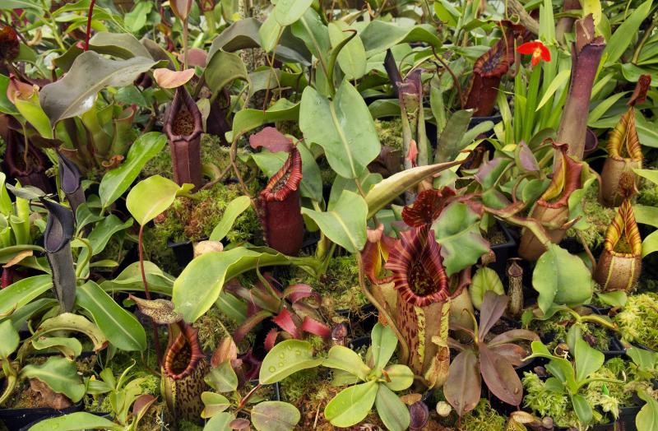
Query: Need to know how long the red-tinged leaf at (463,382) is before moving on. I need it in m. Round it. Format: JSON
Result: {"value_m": 0.08}
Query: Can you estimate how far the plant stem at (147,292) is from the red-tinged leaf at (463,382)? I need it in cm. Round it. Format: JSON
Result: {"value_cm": 40}
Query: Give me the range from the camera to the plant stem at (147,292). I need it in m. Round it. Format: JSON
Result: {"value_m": 0.82}
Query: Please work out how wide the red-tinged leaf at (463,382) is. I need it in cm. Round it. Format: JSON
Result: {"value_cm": 4}
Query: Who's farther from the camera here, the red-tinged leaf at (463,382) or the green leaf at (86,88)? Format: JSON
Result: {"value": "green leaf"}
